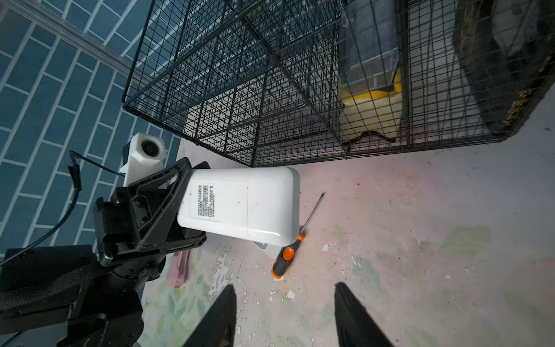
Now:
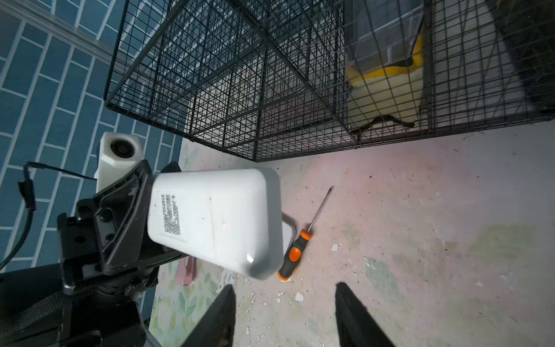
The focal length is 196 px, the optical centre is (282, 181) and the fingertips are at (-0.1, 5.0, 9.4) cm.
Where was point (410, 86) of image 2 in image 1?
[391, 108]
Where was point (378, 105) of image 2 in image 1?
[365, 122]
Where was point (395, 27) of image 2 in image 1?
[378, 61]
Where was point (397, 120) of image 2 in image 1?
[381, 136]
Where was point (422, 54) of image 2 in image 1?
[401, 83]
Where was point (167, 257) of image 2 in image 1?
[185, 244]
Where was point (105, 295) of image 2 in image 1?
[118, 278]
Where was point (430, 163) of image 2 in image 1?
[409, 173]
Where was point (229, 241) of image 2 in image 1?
[261, 220]
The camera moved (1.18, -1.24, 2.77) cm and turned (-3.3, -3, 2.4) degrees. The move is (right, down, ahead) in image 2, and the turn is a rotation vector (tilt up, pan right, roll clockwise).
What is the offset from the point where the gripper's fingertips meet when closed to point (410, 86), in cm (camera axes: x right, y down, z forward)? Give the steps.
In image 1: (391, 108)
Lens distortion: small
With the camera's turn undone = (391, 108) rotated by (3.3, 3, -2.4) degrees = (404, 87)
Disparity in x = 404 - 410 = -6 px, too small to triangulate
Depth ≈ 20.2 cm
Right of the camera ≈ 13.2 cm
Down from the camera ≈ -9.2 cm
Offset = (right, down, depth) - fingertips = (13.2, -9.2, 20.2) - (-0.1, 5.0, 9.4) = (13.3, -14.2, 10.8) cm
Would the fingertips close on that exact spot? no
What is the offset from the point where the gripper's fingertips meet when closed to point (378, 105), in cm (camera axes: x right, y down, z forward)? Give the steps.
In image 1: (365, 122)
Lens distortion: small
With the camera's turn undone = (365, 122) rotated by (3.3, 3, -2.4) degrees = (376, 104)
Disparity in x = 376 - 378 = -2 px, too small to triangulate
Depth ≈ 22.8 cm
Right of the camera ≈ 11.2 cm
Down from the camera ≈ -8.3 cm
Offset = (right, down, depth) - fingertips = (11.2, -8.3, 22.8) - (-0.1, 5.0, 9.4) = (11.3, -13.3, 13.4) cm
Would the fingertips close on that exact spot? no
